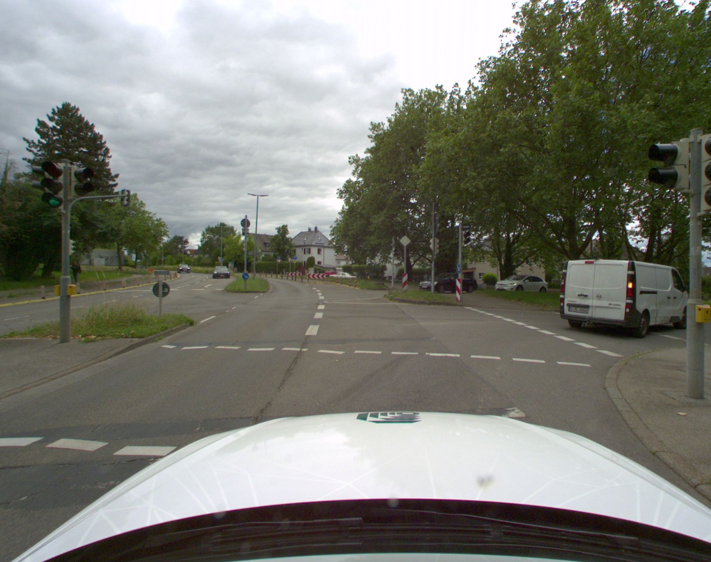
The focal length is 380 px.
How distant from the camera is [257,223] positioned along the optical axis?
3653cm

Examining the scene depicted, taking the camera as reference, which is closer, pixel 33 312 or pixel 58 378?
pixel 58 378

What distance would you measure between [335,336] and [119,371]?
4028mm

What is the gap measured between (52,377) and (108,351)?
147 centimetres

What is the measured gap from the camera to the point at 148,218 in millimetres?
70325

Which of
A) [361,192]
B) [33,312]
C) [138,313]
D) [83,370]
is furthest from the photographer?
[361,192]

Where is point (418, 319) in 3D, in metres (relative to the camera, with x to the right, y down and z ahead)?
(1.86, 1.10, 10.86)

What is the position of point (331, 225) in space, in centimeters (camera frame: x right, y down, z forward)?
(-294, -709, 4965)

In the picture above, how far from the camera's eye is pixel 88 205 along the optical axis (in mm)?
31121

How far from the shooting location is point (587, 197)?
56.9 feet

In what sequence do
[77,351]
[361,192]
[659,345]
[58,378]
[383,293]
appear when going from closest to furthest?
[58,378]
[77,351]
[659,345]
[383,293]
[361,192]

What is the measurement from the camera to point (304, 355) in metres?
7.02

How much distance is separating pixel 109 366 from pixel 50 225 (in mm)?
27688

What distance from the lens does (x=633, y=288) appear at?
8.62 meters

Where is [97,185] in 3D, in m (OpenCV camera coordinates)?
(-22.23, -8.23, 34.70)

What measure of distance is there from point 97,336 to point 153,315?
1.93m

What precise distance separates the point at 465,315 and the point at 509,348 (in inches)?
203

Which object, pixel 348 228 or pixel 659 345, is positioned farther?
pixel 348 228

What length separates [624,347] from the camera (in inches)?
303

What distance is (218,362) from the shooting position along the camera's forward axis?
21.6 feet

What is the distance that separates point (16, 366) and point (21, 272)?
3052 cm

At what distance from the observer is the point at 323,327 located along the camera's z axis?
10.0 m

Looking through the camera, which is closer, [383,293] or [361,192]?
[383,293]
